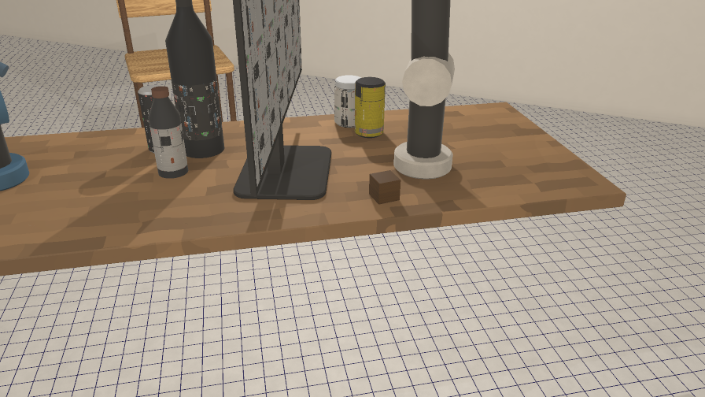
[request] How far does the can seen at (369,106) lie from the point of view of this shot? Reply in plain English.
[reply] It's roughly 1.23 m from the lens.
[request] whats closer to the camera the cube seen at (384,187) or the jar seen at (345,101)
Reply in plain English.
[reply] That would be the cube.
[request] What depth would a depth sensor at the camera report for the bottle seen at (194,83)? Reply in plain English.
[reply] 1.09 m, roughly.
